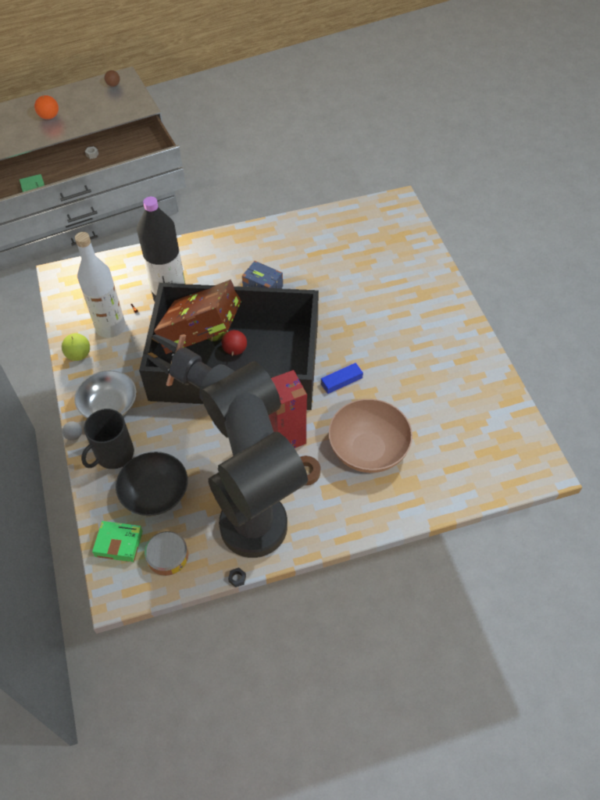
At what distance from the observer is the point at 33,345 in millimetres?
2858

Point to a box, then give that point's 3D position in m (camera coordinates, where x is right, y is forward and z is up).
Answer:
[117,541], at (-0.370, 1.610, -0.288)

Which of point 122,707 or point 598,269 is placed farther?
point 598,269

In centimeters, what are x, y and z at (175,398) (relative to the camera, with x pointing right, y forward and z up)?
(-28.6, 182.1, 0.3)

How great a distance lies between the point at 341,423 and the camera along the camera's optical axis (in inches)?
69.51

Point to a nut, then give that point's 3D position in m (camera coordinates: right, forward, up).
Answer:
(237,582), at (-0.125, 1.572, -0.362)

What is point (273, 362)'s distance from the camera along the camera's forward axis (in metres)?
1.896

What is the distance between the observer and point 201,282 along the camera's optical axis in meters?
2.045

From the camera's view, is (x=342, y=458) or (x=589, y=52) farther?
(x=589, y=52)

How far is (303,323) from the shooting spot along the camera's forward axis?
1.953m

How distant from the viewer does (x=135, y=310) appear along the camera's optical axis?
6.494 feet

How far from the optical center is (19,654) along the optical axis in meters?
1.748

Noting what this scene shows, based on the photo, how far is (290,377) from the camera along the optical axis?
163.1cm

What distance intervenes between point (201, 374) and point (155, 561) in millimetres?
384

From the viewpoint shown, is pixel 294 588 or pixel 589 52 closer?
pixel 294 588

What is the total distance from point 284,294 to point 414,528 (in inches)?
24.57

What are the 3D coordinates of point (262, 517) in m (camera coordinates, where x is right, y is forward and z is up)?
(-0.072, 1.544, -0.229)

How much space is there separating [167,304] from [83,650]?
3.385ft

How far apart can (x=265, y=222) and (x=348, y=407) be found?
67.8 centimetres
